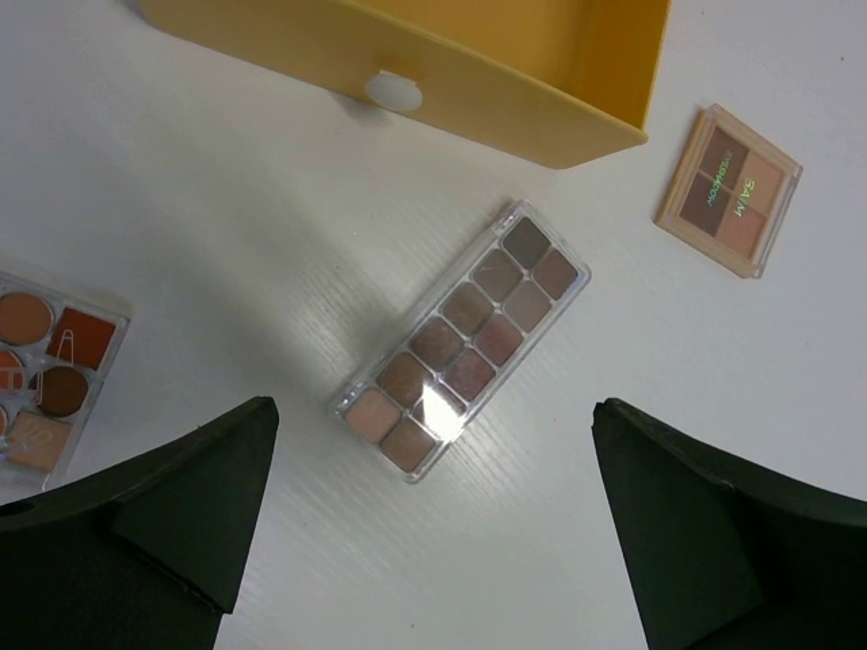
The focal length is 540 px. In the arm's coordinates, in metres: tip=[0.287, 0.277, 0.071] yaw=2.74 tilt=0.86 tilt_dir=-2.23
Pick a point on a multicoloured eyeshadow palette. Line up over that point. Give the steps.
Multicoloured eyeshadow palette: pixel (61, 339)
Going straight down, the gripper lands at: (378, 374)
Gap right in the image ≈ -0.119 m
Gap up in the image ≈ 0.018 m
Image right, in the arm's axes = (cos(yaw), sin(yaw)) = (cos(2.74), sin(2.74)) = (-0.920, 0.391)
Image up, in the arm's axes = (-sin(yaw), cos(yaw)) = (-0.391, -0.920)
Move = gap right × image right + gap up × image up = -0.119 × (-0.920, 0.391) + 0.018 × (-0.391, -0.920) = (0.102, -0.063) m
New position = tip + move = (0.287, 0.277) + (0.102, -0.063) = (0.389, 0.214) m
Distance to move = √(0.102² + (-0.063)²) = 0.120 m
Lined up before the move (within 0.02 m)? 0.120 ≥ 0.02, so no
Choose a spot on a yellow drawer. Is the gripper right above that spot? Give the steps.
Yellow drawer: pixel (579, 75)
Going straight down, the gripper lands at: (378, 374)
Gap right in the image ≈ 0.097 m
Gap up in the image ≈ 0.141 m
Image right, in the arm's axes = (cos(yaw), sin(yaw)) = (cos(2.74), sin(2.74)) = (-0.920, 0.391)
Image up, in the arm's axes = (-sin(yaw), cos(yaw)) = (-0.391, -0.920)
Move = gap right × image right + gap up × image up = 0.097 × (-0.920, 0.391) + 0.141 × (-0.391, -0.920) = (-0.144, -0.092) m
New position = tip + move = (0.287, 0.277) + (-0.144, -0.092) = (0.143, 0.185) m
Distance to move = √((-0.144)² + (-0.092)²) = 0.171 m
Lined up (within 0.02 m)? 0.171 ≥ 0.02, so no
